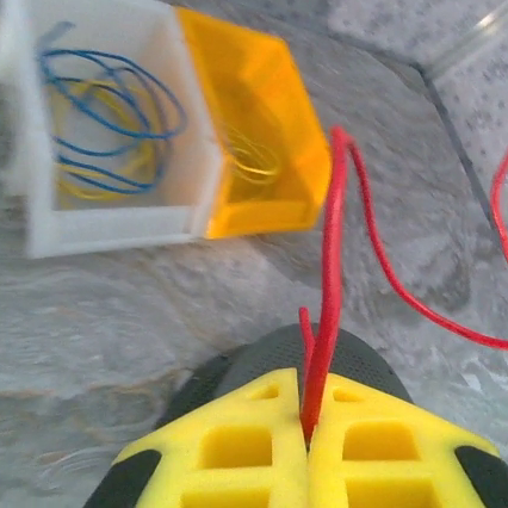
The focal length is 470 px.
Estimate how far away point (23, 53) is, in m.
0.27
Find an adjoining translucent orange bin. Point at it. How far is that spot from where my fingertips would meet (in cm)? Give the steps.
Where the fingertips would meet: pixel (302, 398), depth ≈ 9.3 cm
Adjoining translucent orange bin: pixel (278, 162), depth ≈ 42.5 cm
Ahead = object depth - fingertip depth = 42.5 - 9.3 = 33.2 cm
Right of the fingertips ≈ -1.7 cm
Down from the fingertips ≈ -8.9 cm
Distance = √(ahead² + right² + down²) = √(33.2² + (-1.7)² + (-8.9)²) = 34.4 cm
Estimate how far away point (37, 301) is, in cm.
29.1
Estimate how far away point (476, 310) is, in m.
0.62
